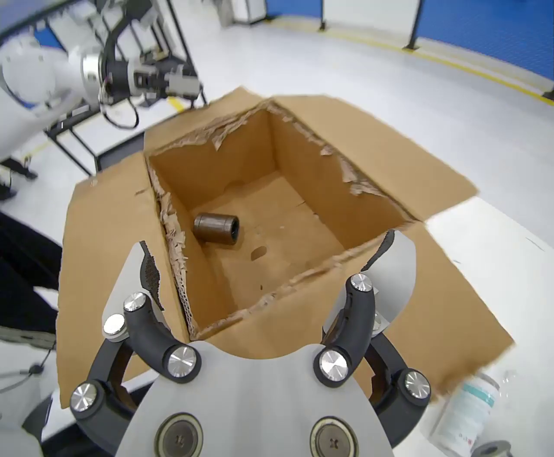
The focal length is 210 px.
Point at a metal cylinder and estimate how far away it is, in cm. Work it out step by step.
Pixel: (210, 227)
Endpoints: (193, 225), (238, 231)
Span in the image = sqrt((238 - 193)**2 + (231 - 225)**2) = 45 px
Actual span ~ 7.9 cm
Distance from the camera = focal length * actual span / span in the image = 210 * 7.9 / 45 = 36.9 cm
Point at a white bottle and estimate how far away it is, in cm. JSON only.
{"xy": [466, 413], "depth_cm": 18.9}
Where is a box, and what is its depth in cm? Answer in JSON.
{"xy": [316, 180], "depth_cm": 33.3}
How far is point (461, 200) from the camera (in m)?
0.19
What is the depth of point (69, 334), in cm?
18.0
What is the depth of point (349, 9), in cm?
236.7
